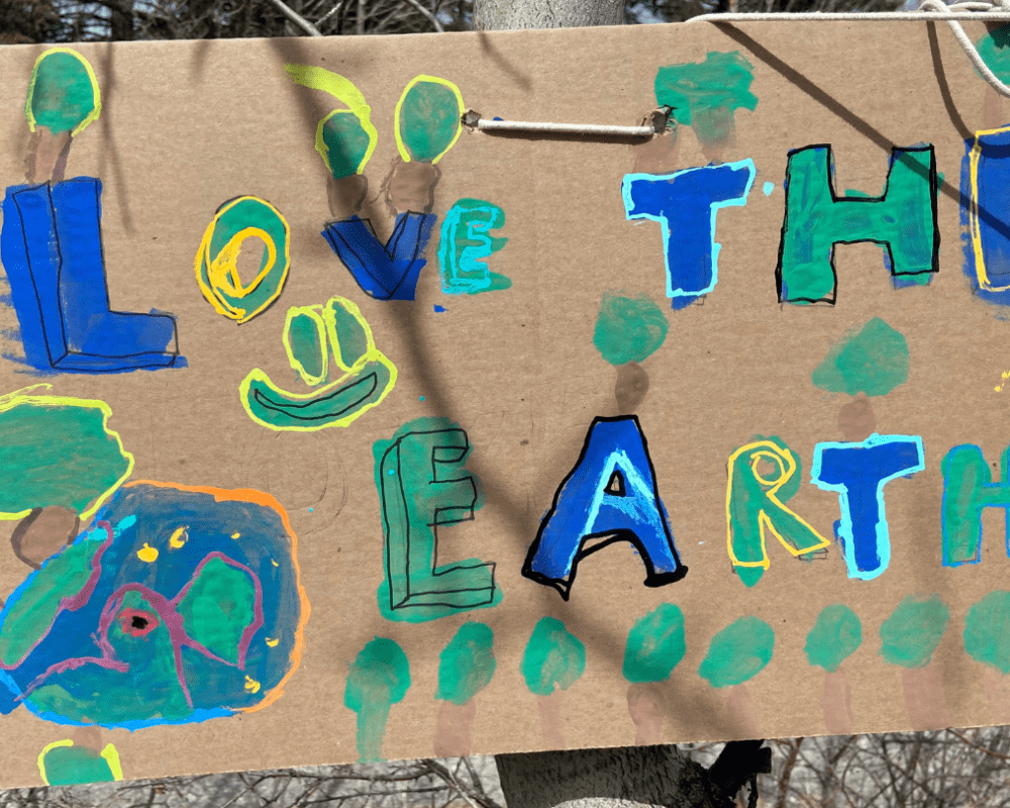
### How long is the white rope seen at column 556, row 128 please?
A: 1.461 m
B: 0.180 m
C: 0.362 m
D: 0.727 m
B

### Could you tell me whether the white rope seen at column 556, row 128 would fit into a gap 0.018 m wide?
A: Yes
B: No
A

